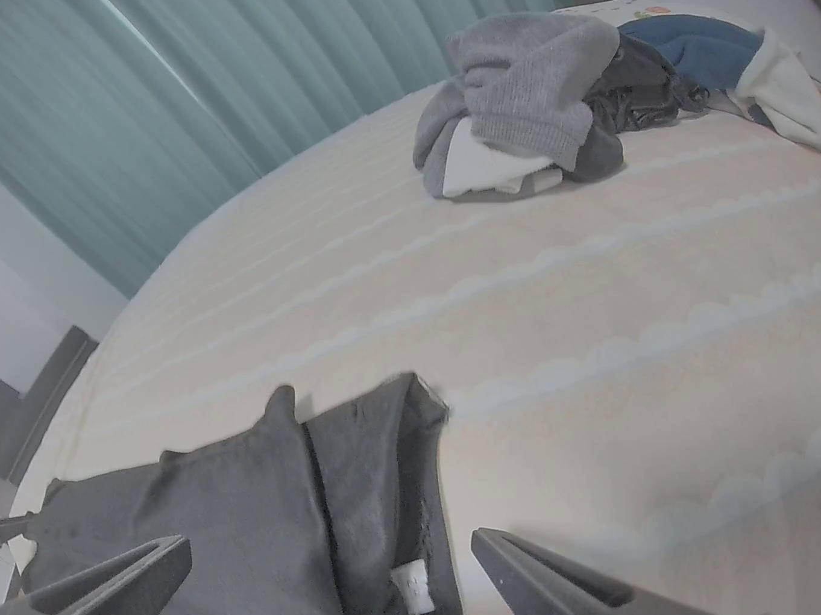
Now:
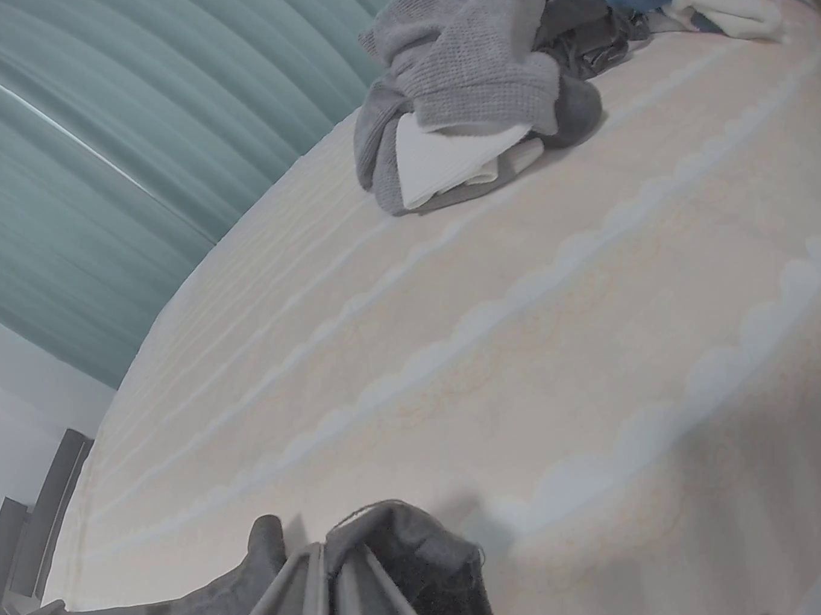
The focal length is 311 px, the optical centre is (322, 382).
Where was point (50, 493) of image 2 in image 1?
[44, 383]
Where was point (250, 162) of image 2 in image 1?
[313, 104]
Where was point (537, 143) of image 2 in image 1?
[558, 173]
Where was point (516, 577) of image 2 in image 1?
[449, 439]
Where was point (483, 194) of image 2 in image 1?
[505, 200]
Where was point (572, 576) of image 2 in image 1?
[484, 445]
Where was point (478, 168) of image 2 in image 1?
[507, 180]
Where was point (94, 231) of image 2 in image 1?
[142, 137]
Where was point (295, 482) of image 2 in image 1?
[310, 371]
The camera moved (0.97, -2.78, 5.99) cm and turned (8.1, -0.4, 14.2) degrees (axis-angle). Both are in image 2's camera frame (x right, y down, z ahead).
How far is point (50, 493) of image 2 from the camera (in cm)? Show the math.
In image 1: (44, 383)
Lens distortion: too large to triangulate
Depth by eye ≈ 158.2 cm
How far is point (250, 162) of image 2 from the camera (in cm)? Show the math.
In image 1: (313, 104)
Lens distortion: too large to triangulate
Depth by eye ≈ 113.5 cm
